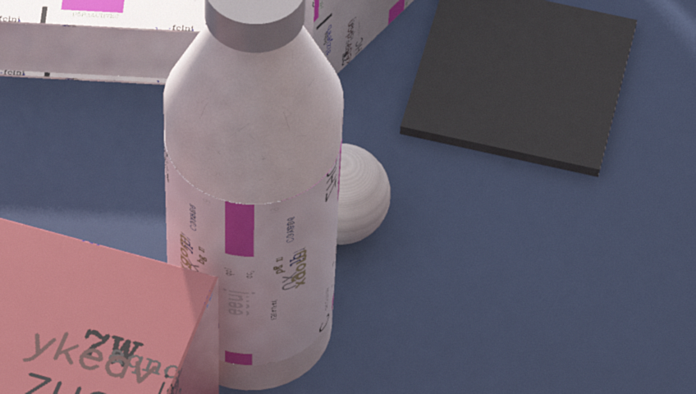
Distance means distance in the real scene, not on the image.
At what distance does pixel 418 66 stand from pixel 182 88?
19.2 centimetres

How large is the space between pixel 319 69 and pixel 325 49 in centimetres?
15.8

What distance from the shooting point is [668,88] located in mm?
1052

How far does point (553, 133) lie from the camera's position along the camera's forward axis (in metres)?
1.031

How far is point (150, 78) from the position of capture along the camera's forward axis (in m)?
1.045

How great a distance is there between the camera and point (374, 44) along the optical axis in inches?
41.71

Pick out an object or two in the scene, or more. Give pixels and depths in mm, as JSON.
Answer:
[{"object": "bottle", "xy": [257, 184], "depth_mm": 876}]

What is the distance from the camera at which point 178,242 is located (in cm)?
92.0

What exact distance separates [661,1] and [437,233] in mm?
140

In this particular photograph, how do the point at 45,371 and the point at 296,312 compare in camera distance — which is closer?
the point at 45,371

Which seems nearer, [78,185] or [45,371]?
[45,371]

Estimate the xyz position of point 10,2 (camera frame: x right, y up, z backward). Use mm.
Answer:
(-120, 69, -1025)

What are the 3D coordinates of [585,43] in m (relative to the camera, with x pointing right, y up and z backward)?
(0.087, 0.056, -1.057)

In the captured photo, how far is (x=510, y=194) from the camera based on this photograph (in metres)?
1.020

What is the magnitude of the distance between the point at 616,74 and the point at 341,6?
107 millimetres

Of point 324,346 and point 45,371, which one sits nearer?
point 45,371

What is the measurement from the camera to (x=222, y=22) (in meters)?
0.840

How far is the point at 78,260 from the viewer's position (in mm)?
902
